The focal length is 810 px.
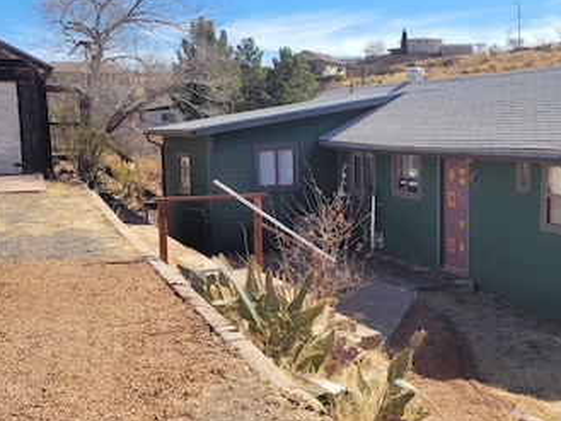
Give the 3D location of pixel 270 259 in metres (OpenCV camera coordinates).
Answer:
(-0.19, 0.99, 16.23)

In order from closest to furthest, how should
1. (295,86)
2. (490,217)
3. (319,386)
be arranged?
(319,386)
(490,217)
(295,86)

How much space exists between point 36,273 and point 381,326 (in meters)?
4.40

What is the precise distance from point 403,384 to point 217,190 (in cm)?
1230

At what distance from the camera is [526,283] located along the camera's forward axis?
39.9 feet

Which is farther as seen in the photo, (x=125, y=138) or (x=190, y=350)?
(x=125, y=138)

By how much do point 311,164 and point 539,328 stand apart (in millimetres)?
8114

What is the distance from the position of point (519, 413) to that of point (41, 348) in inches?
163

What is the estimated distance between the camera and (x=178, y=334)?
7.02 metres

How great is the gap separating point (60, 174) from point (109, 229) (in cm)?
830

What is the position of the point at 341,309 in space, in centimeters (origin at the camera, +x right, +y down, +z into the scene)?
(91, 147, 1192)

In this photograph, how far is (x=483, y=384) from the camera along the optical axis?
344 inches

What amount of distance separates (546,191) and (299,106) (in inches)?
355

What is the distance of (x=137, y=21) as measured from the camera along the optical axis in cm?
2944

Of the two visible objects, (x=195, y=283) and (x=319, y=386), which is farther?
(x=195, y=283)

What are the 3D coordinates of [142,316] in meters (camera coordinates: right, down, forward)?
(-1.27, 0.99, 7.69)

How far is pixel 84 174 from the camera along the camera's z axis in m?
22.0

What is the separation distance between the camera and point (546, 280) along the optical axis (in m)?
11.7

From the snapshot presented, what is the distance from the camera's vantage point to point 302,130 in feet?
59.9

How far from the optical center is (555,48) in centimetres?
5860

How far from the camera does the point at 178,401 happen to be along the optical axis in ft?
17.5

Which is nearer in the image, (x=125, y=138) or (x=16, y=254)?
(x=16, y=254)

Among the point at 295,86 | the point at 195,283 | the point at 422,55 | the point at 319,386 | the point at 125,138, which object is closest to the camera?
the point at 319,386
